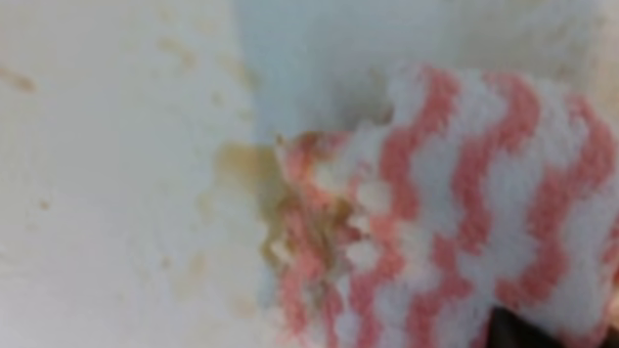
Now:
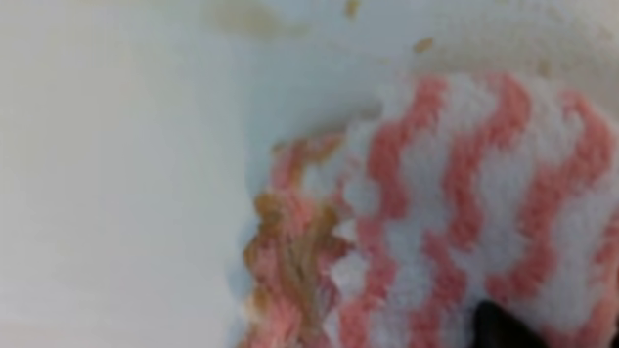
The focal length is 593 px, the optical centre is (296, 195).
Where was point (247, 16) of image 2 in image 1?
out of view
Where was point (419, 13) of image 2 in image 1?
out of view
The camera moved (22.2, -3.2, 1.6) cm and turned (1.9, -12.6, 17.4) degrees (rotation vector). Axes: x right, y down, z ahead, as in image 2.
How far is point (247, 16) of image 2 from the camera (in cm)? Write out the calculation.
Match in image 1: out of view, so can't triangulate
Depth by eye: about 12.9 cm
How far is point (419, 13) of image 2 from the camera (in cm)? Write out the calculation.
Match in image 1: out of view, so can't triangulate
Depth by eye: about 13.0 cm
